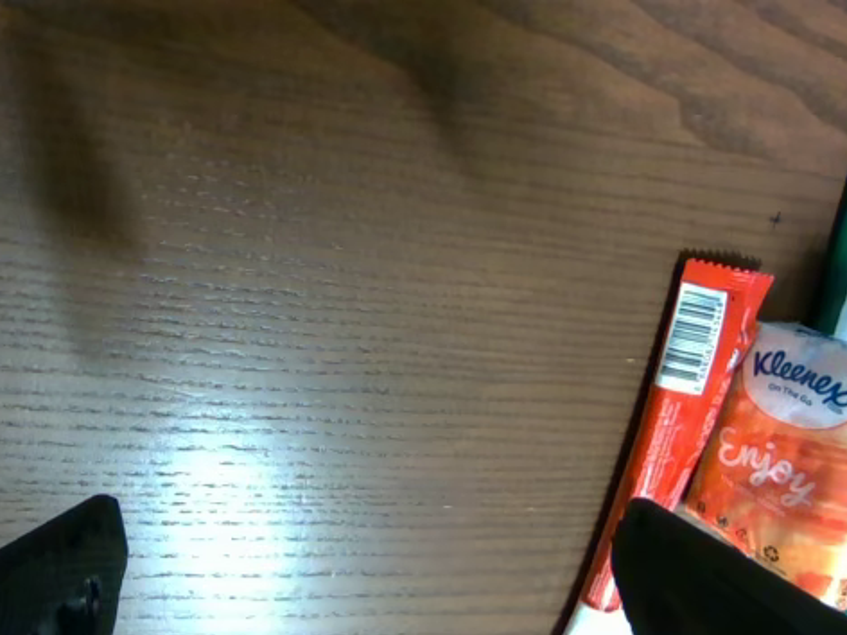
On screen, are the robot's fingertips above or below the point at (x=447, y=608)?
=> Above
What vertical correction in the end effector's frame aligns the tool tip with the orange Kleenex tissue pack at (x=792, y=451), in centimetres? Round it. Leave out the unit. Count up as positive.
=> -4
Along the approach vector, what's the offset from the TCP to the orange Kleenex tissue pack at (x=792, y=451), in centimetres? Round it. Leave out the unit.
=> 7
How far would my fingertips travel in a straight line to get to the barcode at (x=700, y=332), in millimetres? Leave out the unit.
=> 137
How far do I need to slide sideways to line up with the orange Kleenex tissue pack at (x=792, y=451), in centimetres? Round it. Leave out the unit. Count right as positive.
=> +13
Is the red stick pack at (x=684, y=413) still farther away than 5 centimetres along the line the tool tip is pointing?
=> Yes
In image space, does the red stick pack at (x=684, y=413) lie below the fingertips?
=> No
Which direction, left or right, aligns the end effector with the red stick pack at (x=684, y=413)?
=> right
